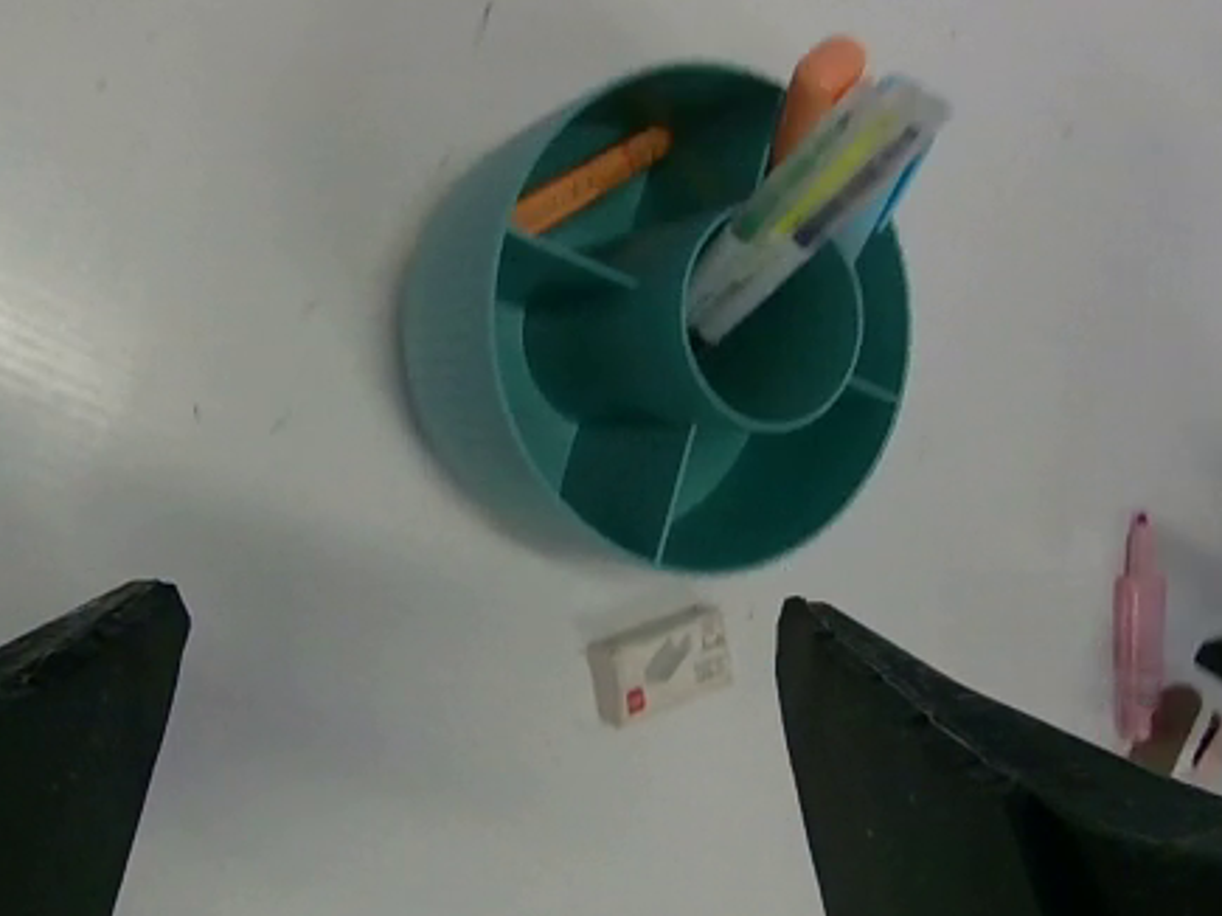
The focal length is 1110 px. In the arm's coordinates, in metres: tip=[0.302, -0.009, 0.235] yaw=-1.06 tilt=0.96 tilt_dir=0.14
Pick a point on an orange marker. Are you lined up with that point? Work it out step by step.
Orange marker: pixel (594, 178)
Going straight down, the gripper lands at: (179, 532)
Offset right in the image ≈ 0.116 m
Offset up in the image ≈ 0.111 m
Image right, in the arm's axes = (cos(yaw), sin(yaw)) = (cos(-1.06), sin(-1.06)) = (0.489, -0.872)
Image up, in the arm's axes = (-sin(yaw), cos(yaw)) = (0.872, 0.489)
Move = offset right * image right + offset up * image up = 0.116 * (0.489, -0.872) + 0.111 * (0.872, 0.489) = (0.154, -0.047) m
Target = tip + move = (0.302, -0.009) + (0.154, -0.047) = (0.456, -0.056) m
Length of the move = sqrt(0.154^2 + (-0.047)^2) = 0.161 m
Lined up (within 0.02 m)? 0.161 >= 0.02, so no
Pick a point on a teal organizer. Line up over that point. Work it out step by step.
Teal organizer: pixel (568, 403)
Going straight down, the gripper lands at: (179, 532)
Offset right in the image ≈ 0.117 m
Offset up in the image ≈ 0.042 m
Image right, in the arm's axes = (cos(yaw), sin(yaw)) = (cos(-1.06), sin(-1.06)) = (0.489, -0.872)
Image up, in the arm's axes = (-sin(yaw), cos(yaw)) = (0.872, 0.489)
Move = offset right * image right + offset up * image up = 0.117 * (0.489, -0.872) + 0.042 * (0.872, 0.489) = (0.094, -0.081) m
Target = tip + move = (0.302, -0.009) + (0.094, -0.081) = (0.396, -0.090) m
Length of the move = sqrt(0.094^2 + (-0.081)^2) = 0.124 m
Lined up before moving (within 0.02 m)? 0.124 >= 0.02, so no
